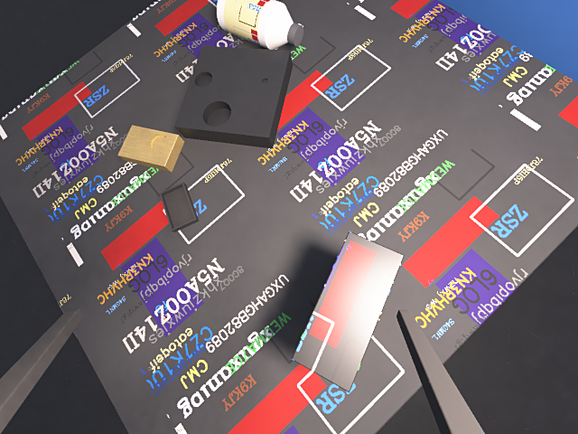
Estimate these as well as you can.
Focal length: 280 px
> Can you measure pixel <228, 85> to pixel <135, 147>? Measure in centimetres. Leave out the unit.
18.2
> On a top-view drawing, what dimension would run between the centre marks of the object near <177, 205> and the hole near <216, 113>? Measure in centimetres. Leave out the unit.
15.5
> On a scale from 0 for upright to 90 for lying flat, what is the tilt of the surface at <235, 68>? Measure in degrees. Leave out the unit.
90
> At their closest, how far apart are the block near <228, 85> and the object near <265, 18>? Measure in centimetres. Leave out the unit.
1.3
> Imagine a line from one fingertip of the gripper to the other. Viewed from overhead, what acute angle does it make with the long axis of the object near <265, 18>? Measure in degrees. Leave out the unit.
33
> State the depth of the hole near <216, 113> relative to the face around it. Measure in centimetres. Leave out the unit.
1.8
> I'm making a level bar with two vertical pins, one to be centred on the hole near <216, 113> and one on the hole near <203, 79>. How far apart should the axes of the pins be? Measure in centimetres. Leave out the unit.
7.4
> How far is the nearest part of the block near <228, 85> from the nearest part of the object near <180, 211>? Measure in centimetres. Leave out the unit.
8.1
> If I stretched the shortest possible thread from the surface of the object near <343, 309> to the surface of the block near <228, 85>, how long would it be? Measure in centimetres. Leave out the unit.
19.8
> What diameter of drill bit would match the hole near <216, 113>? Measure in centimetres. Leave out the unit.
4.6
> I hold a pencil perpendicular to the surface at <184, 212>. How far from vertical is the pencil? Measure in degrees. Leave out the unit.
0
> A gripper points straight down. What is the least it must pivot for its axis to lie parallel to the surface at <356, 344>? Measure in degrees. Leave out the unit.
90
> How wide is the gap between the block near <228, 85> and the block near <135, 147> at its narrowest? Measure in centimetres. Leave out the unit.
0.7
